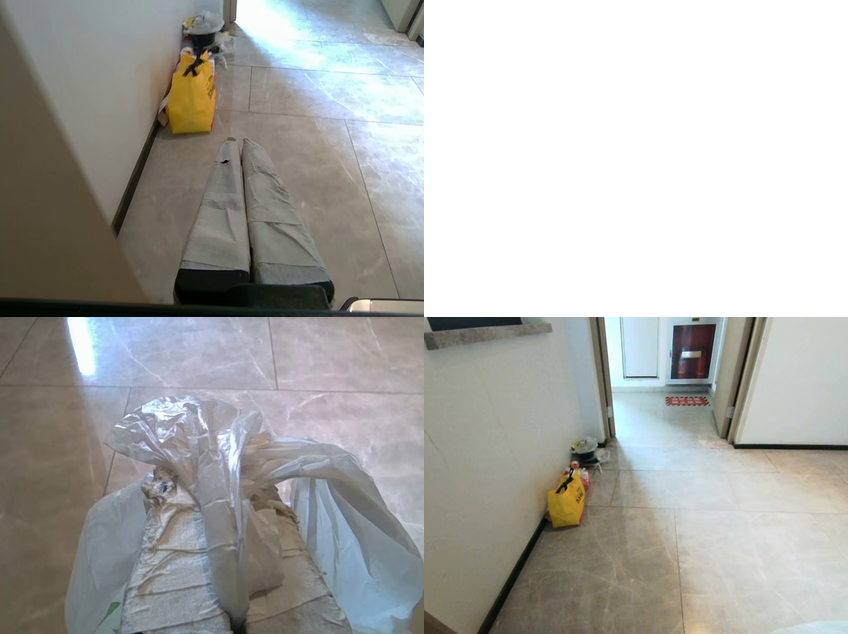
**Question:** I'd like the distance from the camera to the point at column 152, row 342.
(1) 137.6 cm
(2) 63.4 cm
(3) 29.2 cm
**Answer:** 1

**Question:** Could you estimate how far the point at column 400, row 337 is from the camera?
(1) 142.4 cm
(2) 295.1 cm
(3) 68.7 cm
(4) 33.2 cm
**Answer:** 1

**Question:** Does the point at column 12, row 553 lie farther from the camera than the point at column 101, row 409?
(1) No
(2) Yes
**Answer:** 1

